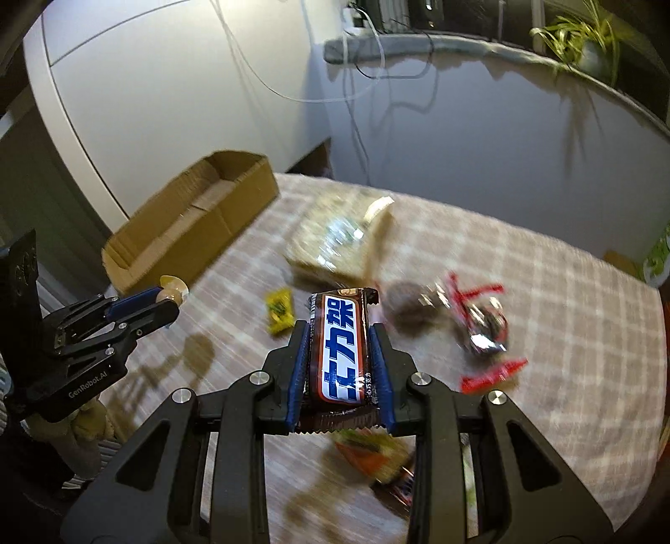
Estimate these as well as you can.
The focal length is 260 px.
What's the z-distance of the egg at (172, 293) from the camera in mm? It's 178 mm away.
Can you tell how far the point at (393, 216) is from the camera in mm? It's about 294 mm away.
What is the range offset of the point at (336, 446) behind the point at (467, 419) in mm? My estimate is 85 mm.
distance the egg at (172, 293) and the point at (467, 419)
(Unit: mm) ~211 mm
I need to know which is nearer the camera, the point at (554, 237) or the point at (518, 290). The point at (518, 290), it seems.
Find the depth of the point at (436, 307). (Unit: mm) Roughly 188 mm from the viewpoint.
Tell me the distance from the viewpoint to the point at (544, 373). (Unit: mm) Estimated at 150 mm.
